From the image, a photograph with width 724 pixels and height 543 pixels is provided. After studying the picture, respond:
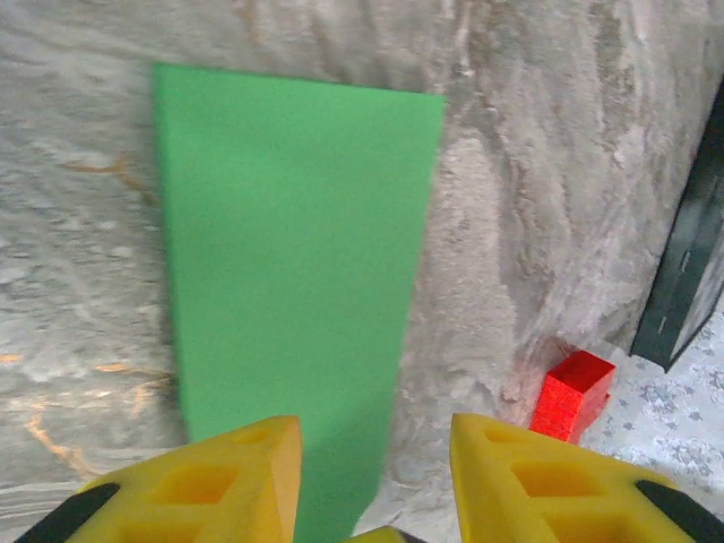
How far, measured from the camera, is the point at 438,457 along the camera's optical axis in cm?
27.6

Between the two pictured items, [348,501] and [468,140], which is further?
[348,501]

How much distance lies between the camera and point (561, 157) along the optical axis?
0.245 meters

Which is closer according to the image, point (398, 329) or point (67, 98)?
point (67, 98)

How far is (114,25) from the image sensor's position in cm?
9.2

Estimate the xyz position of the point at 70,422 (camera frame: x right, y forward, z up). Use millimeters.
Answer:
(-78, 115, -40)

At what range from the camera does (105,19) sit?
0.091m

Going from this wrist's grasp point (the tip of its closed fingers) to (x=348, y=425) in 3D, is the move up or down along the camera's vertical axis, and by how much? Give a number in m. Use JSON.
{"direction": "down", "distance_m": 0.030}

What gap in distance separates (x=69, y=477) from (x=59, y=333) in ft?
0.147

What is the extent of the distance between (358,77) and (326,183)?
35 millimetres

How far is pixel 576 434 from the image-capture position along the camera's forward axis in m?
0.365

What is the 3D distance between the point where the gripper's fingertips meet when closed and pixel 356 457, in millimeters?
119

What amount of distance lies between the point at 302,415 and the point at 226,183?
0.093m

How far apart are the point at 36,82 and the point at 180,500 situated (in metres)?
0.084

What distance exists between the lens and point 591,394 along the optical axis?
0.348 m

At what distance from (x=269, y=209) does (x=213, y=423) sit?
0.072 m

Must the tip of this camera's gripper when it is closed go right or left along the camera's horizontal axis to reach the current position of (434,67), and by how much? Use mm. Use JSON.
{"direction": "right", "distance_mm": 23}

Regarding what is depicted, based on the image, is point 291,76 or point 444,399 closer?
point 291,76

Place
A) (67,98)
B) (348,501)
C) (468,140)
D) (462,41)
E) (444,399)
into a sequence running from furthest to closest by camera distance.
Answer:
(444,399), (348,501), (468,140), (462,41), (67,98)

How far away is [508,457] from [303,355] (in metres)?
0.096

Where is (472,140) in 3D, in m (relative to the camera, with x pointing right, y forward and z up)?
(0.044, 0.186, 0.055)

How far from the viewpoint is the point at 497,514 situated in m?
0.061

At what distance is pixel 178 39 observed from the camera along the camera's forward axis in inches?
3.96

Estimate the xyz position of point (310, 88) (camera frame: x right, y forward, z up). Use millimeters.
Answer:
(-16, 123, 51)

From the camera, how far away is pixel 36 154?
0.299 feet

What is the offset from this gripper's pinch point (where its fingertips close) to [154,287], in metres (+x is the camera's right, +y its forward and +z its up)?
(-0.058, 0.025, 0.031)

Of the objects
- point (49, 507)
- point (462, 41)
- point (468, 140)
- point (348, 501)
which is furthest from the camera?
point (348, 501)
